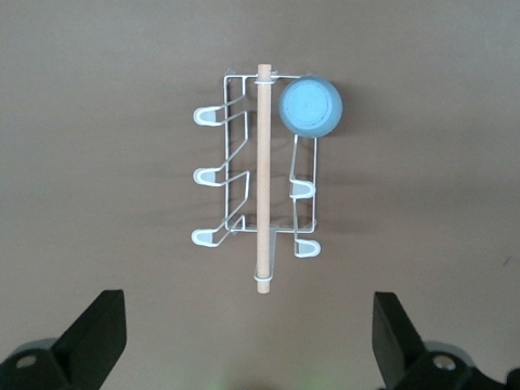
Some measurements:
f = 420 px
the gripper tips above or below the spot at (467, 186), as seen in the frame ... below
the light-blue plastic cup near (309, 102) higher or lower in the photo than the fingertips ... higher
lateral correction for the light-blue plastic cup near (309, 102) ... right
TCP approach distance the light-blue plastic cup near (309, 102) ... 29 cm
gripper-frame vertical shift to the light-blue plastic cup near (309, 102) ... up by 10 cm
